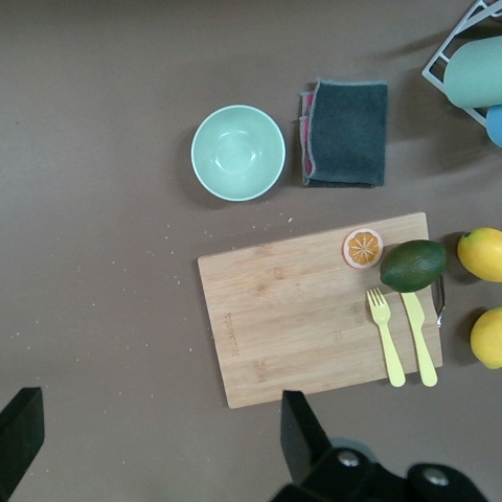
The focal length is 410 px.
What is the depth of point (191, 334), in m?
0.611
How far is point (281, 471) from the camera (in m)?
0.645
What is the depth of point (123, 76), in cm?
55.8
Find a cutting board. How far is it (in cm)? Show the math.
Position in the image: (293, 328)
Edge pixels: (310, 235), (342, 386)
Span in pixels = sqrt((342 - 310)^2 + (386 - 235)^2) = 154 px
Actual span ≈ 23.7 cm
Distance from the camera = focal length * actual span / span in pixels = 410 * 23.7 / 154 = 63.1 cm
